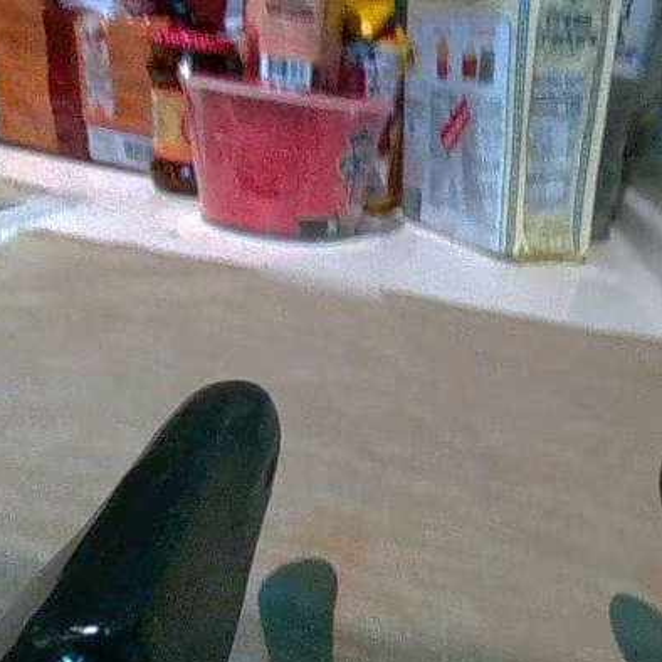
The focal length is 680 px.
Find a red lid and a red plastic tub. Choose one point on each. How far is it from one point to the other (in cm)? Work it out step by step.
Red lid: at (177, 37), depth ≈ 44.2 cm
Red plastic tub: at (289, 163), depth ≈ 38.0 cm
Offset in the image plane ≈ 13.6 cm
Depth offset = 44.2 - 38.0 = 6.2 cm
Straight-line distance = √(offset in the image plane² + depth offset²) = √(13.6² + 6.2²) = 14.9 cm
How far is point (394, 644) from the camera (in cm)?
13.1
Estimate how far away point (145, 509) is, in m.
0.07
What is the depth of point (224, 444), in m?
0.08
